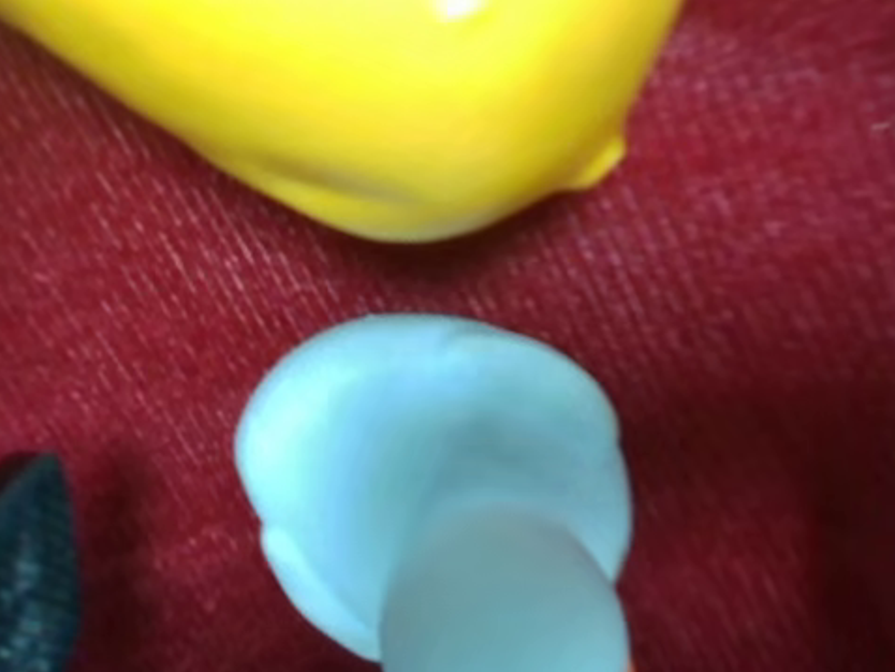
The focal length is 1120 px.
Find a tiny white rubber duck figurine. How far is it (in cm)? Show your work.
Position in the image: (429, 461)
Endpoints: (249, 497), (630, 497)
Apparent span = 630 − 249 = 381 px
Physical span ≈ 4.4 cm
Distance = focal length × physical span / apparent span = 1120 × 4.4 / 381 = 12.9 cm
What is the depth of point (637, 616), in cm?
16.0
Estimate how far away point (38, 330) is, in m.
0.14
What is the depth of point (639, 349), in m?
0.15
